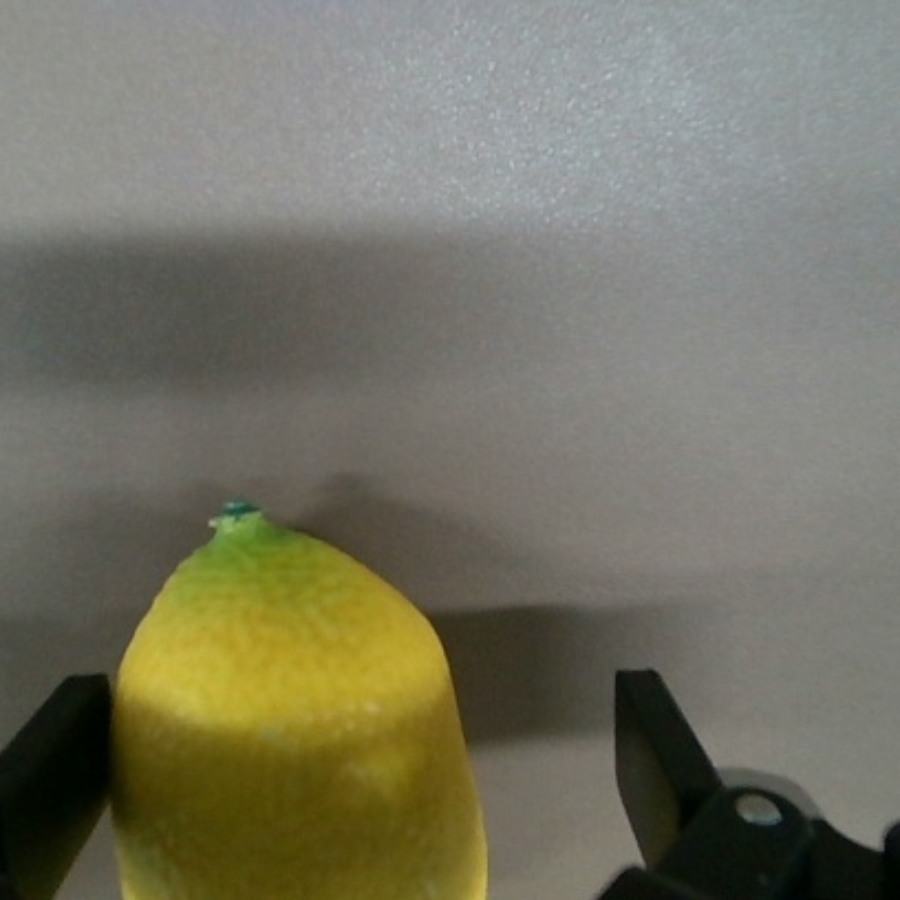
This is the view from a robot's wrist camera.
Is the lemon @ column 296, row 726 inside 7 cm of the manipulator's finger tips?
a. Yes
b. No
a
